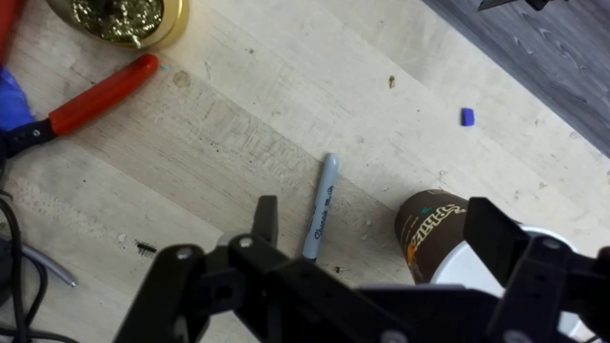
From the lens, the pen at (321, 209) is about 27.3 cm away.
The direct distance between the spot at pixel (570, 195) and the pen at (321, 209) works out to 21.4 cm.
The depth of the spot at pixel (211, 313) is 11.5 cm.
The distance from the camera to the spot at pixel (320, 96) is 26.5 cm.
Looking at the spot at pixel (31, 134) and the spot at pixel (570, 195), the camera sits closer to the spot at pixel (31, 134).
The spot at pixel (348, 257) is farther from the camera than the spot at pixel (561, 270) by 20.2 cm.
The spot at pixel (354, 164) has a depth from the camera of 27.8 cm.
